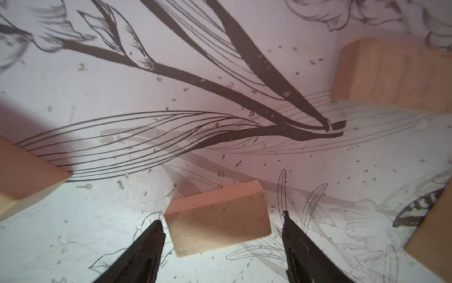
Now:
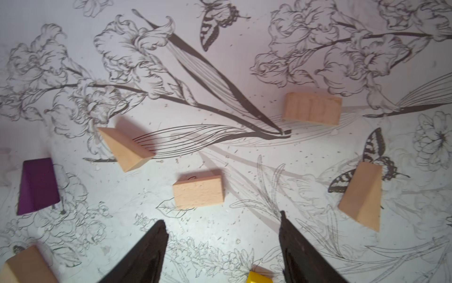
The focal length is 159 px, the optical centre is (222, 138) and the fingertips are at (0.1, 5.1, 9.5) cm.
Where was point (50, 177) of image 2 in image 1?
out of view
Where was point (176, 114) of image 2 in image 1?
[109, 87]
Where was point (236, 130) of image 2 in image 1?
[238, 122]
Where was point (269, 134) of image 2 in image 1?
[303, 130]
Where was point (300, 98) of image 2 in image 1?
[386, 54]
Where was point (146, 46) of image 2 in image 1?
out of view
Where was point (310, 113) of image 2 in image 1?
[401, 88]
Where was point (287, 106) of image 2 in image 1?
[355, 71]
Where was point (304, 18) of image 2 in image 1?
out of view
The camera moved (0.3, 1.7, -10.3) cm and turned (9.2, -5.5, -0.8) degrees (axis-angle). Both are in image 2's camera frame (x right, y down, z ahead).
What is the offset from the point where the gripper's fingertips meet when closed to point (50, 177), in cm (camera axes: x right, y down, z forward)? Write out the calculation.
In image 1: out of view, so can't triangulate
Depth by eye ≈ 21.3 cm
Right of the camera ≈ -23.2 cm
Down from the camera ≈ 4.9 cm
Offset = (right, down, depth) - fingertips = (-23.2, 4.9, 21.3) - (0.1, 5.1, 9.5) = (-23.3, -0.2, 11.8) cm
Between the fingers? no
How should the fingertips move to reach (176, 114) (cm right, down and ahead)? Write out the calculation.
In image 1: (109, 87)
Lens distortion: small
Corrected for the turn = (109, 87) rotated by (-9.2, 5.5, 0.8) degrees = (135, 115)
Parallax in x = 135 - 176 = -41 px
Pixels from centre = 135 - 222 = -87 px
Depth = (focal length · move right - pixels from centre · move ahead) / parallax = (159 · 0.3 - (-87) · (-10.3)) / (-41) = (47.7 - 896.1) / (-41) = -848.4 / (-41) = 20.7 cm
Right of the camera = (x - centre x) · depth / focal length = (176 - 222) · 20.7 / 159 = -6.0 cm
Down from the camera = (y - centre y) · depth / focal length = (114 - 138) · 20.7 / 159 = -3.1 cm
Offset = (right, down, depth) - fingertips = (-6.0, -3.1, 20.7) - (0.1, 5.1, 9.5) = (-6.1, -8.2, 11.2) cm
Between the fingers? no
